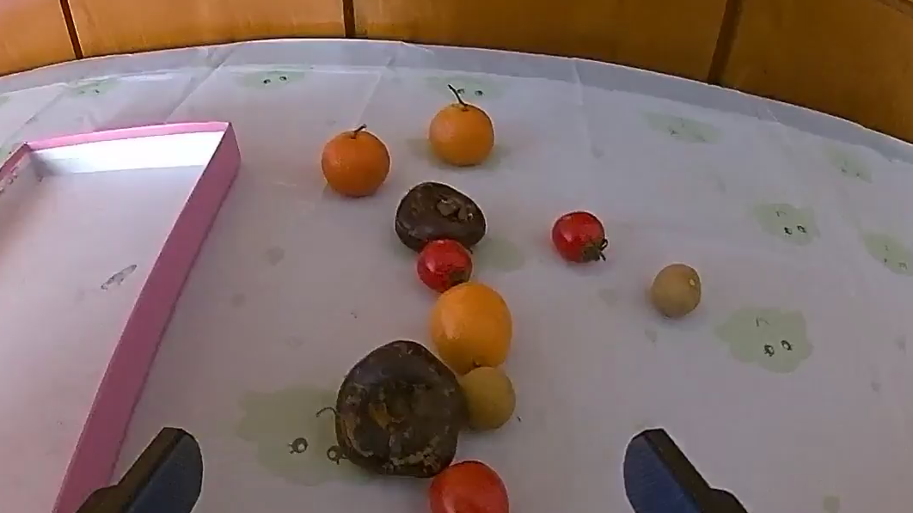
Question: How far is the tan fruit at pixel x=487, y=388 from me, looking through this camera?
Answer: 0.197 m

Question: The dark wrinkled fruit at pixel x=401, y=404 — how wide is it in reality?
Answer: 0.046 m

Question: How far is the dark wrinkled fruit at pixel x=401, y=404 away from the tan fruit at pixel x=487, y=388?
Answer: 0.035 m

